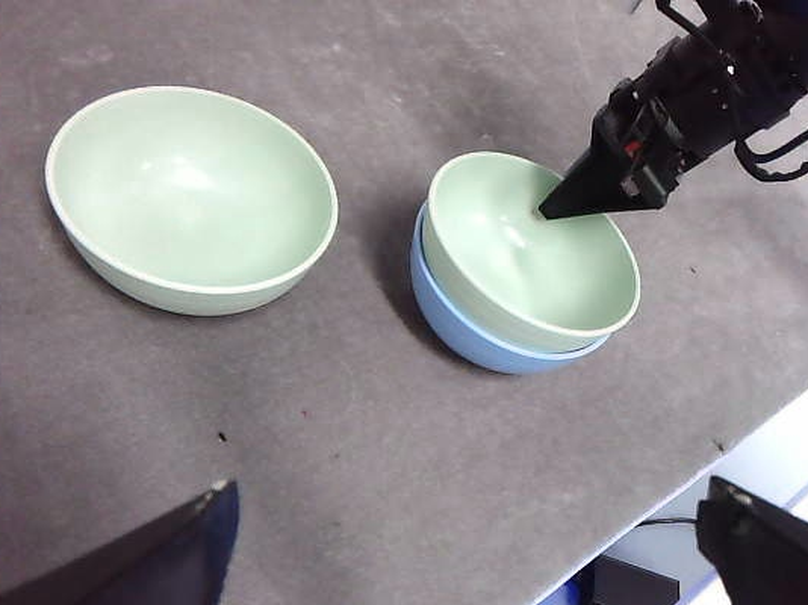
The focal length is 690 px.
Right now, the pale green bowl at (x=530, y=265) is 352 mm from the gripper tips.
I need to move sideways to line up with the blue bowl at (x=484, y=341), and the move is 7 mm to the right.
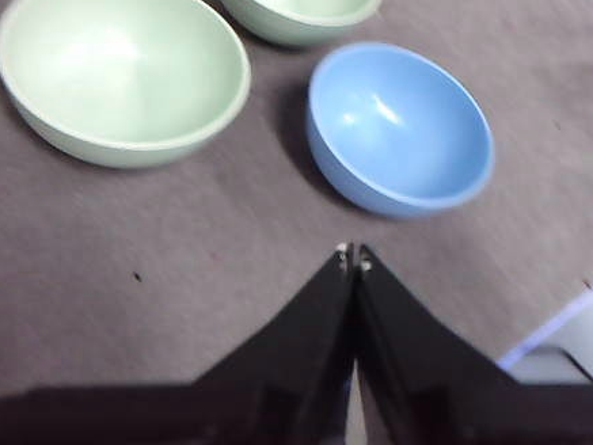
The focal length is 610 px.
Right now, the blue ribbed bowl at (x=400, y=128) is 354 mm from the gripper tips.
